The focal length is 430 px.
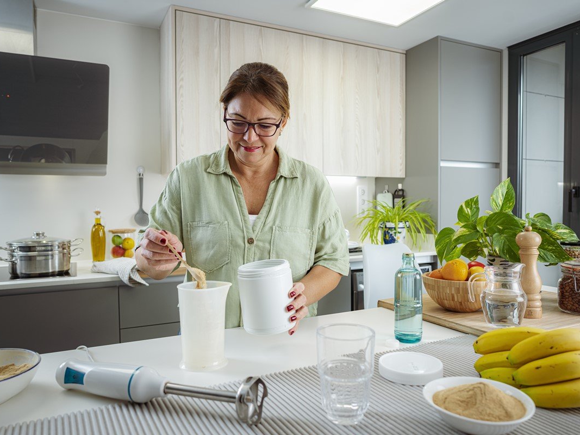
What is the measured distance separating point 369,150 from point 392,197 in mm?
482

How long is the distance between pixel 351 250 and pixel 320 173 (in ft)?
4.97

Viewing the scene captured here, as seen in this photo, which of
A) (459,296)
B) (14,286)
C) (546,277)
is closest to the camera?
(459,296)

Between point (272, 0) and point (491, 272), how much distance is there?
209cm

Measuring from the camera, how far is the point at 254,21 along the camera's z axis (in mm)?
2855

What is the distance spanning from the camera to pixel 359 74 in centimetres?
325

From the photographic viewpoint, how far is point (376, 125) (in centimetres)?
334

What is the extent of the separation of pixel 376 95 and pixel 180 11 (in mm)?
1538

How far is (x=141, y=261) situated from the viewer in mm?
1278

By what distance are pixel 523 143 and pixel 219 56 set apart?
8.00 ft

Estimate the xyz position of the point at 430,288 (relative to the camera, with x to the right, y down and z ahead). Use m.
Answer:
(0.46, 0.23, 1.38)

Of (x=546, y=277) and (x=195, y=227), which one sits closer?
(x=195, y=227)

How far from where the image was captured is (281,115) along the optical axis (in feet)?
4.59

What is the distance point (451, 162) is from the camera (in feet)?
10.8

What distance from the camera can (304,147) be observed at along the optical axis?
3063 millimetres

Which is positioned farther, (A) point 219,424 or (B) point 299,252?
(B) point 299,252

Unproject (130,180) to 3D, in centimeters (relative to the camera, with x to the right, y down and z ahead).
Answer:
(-106, -24, 289)

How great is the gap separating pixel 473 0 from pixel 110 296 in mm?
2673

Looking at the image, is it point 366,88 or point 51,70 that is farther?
point 366,88

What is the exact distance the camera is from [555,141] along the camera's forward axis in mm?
3135

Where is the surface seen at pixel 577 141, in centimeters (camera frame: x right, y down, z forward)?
(200, -53, 295)

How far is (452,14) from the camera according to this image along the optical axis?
9.03ft

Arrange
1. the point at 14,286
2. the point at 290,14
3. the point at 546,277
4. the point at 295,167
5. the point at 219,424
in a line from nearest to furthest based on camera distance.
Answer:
the point at 219,424, the point at 295,167, the point at 14,286, the point at 290,14, the point at 546,277
